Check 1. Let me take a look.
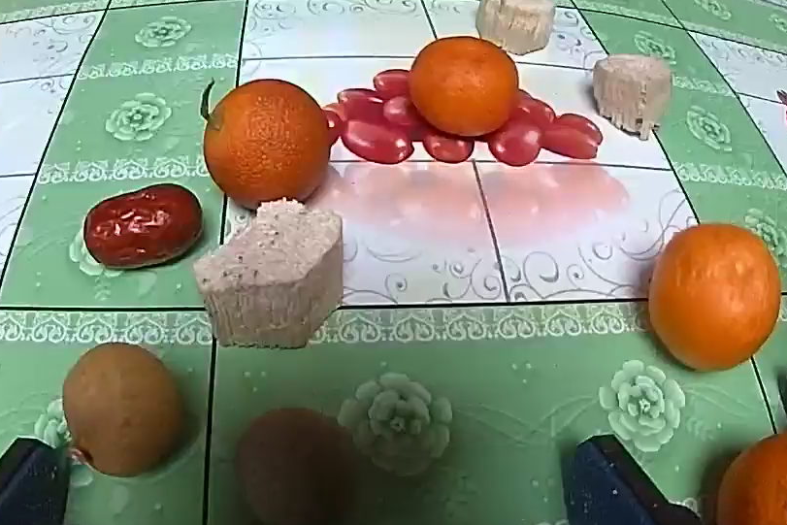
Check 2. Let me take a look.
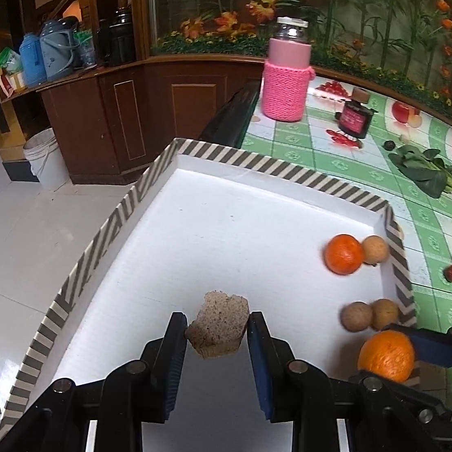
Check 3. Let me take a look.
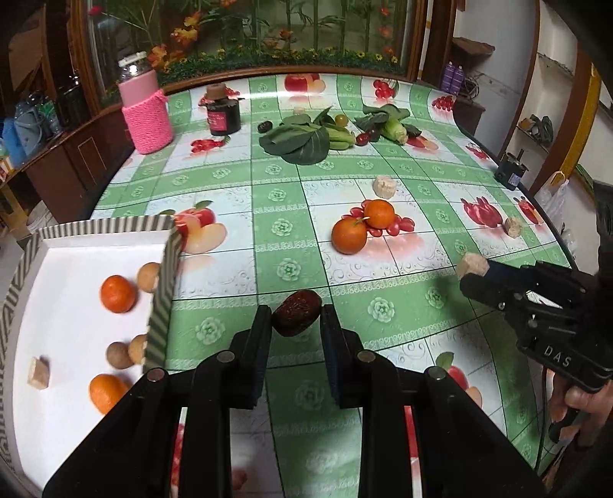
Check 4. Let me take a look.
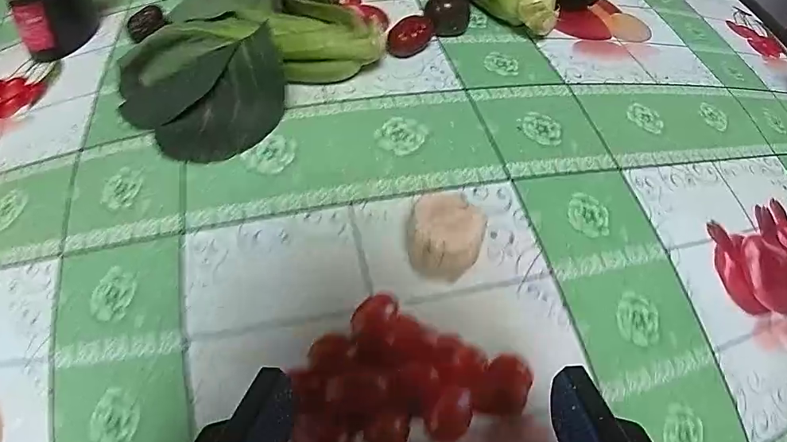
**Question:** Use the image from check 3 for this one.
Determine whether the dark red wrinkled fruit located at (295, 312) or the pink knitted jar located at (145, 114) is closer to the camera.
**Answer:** The dark red wrinkled fruit.

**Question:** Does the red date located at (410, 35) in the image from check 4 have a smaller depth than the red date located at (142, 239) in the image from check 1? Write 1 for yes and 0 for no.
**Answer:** 0

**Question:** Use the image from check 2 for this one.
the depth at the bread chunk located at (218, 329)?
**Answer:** 111 millimetres.

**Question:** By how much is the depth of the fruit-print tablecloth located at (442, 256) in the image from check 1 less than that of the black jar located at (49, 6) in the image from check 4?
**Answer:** 62 millimetres.

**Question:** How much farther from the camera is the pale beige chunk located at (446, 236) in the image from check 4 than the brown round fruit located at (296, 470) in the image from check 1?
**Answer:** 69 millimetres.

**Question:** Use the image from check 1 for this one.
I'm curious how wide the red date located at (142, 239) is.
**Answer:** 18 millimetres.

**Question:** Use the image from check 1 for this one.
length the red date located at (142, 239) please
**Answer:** 29 millimetres.

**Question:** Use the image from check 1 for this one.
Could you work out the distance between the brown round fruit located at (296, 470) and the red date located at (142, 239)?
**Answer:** 65 millimetres.

